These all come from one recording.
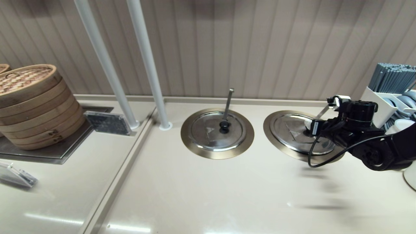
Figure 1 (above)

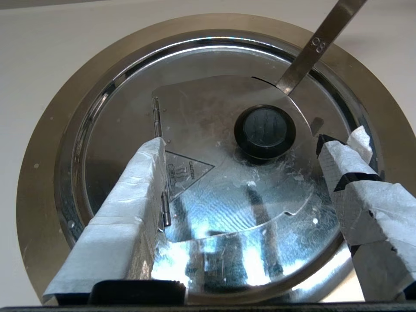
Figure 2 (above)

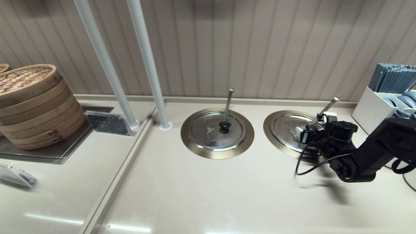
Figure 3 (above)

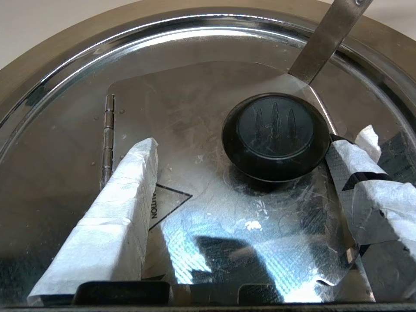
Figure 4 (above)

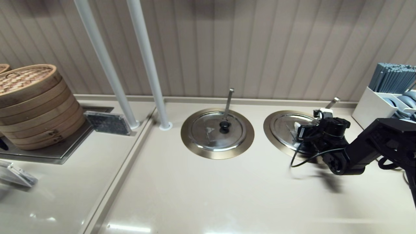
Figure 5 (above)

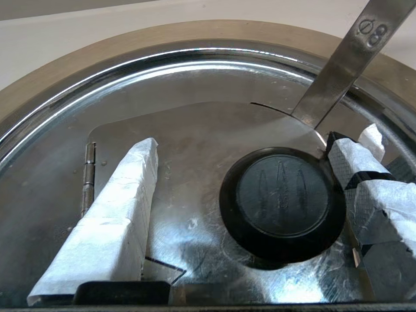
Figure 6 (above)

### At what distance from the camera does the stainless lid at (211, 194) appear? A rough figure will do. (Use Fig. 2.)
The camera is 20cm from the stainless lid at (211, 194).

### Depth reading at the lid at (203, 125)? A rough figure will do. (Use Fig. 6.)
The lid at (203, 125) sits about 15cm away.

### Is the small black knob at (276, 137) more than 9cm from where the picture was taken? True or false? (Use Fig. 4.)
true

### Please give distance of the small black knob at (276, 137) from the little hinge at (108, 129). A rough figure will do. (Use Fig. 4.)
I'd say 9cm.

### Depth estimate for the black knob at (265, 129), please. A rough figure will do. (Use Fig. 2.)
I'd say 19cm.

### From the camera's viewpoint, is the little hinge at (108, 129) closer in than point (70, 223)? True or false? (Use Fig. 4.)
false

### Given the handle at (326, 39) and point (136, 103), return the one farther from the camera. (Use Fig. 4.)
Point (136, 103) is further.

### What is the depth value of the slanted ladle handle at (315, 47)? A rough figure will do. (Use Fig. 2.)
Somewhere near 20cm.

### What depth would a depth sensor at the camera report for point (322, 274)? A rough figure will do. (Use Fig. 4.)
The depth is 10cm.

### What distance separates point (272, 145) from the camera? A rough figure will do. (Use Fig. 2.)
Around 19cm.

